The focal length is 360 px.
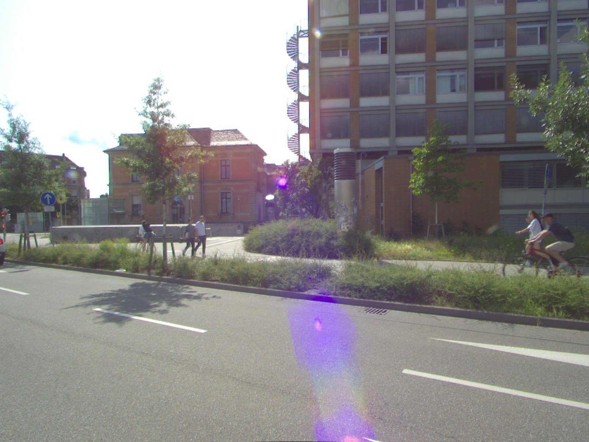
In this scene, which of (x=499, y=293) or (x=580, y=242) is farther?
(x=580, y=242)

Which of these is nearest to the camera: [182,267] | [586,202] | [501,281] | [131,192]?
[501,281]

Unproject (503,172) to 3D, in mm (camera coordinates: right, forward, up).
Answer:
(11863, 20507, 2629)

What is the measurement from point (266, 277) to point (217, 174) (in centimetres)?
3992

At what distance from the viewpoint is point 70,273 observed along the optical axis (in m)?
12.4

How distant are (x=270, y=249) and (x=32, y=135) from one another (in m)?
13.7

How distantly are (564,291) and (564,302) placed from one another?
167 mm

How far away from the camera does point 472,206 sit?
67.4 feet

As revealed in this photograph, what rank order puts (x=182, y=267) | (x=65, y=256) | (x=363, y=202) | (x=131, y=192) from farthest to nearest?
(x=131, y=192) > (x=363, y=202) > (x=65, y=256) > (x=182, y=267)

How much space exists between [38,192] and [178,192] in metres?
11.3

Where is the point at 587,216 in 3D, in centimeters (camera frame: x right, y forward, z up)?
(1599, 1972, 26)

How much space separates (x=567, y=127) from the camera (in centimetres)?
564

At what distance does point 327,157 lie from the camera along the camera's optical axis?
3035 centimetres

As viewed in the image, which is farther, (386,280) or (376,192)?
(376,192)

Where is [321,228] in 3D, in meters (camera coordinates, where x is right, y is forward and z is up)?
(1.19, 15.93, -0.34)

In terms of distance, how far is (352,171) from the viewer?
1487 cm

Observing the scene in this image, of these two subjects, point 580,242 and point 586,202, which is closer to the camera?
point 580,242

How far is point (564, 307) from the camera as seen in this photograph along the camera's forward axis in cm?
585

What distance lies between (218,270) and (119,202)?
35455mm

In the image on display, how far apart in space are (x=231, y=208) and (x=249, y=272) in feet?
143

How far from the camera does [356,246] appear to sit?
13.9 metres

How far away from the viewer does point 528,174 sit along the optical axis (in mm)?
20257

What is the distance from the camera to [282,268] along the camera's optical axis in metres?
9.28
